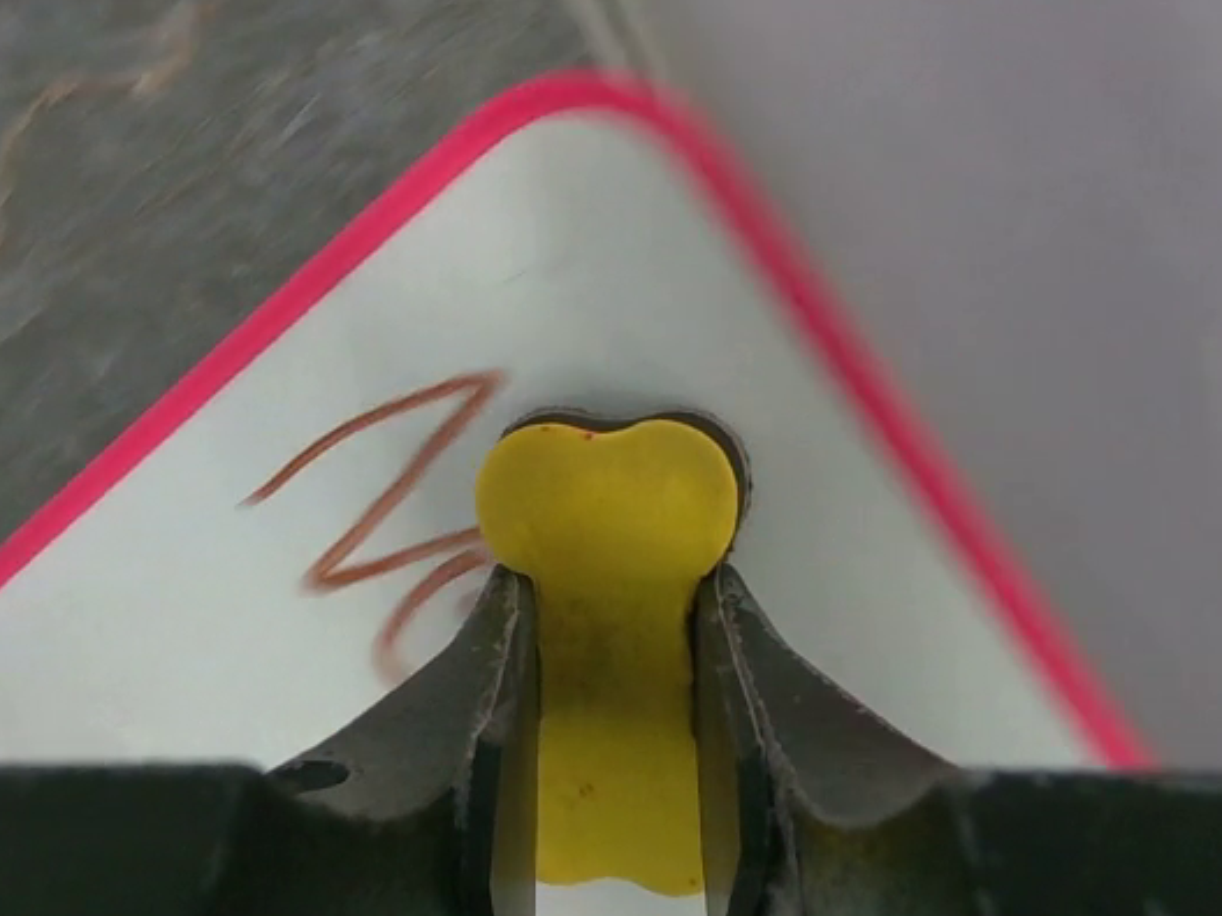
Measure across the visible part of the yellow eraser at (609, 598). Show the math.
Physical size ≈ 6.4 cm
Edge pixels: (609, 430), (609, 877)
Apparent size = 877 - 430 = 447 px
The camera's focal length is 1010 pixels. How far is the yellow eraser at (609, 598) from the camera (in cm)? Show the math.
Depth = focal length × physical size / apparent size = 1010 × 6.4 / 447 = 14.5 cm
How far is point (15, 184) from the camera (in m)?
0.30
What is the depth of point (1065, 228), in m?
0.28
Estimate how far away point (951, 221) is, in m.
0.32
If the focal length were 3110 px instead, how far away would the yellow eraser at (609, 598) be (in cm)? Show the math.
Depth = focal length × physical size / apparent size = 3110 × 6.4 / 447 = 44.5 cm
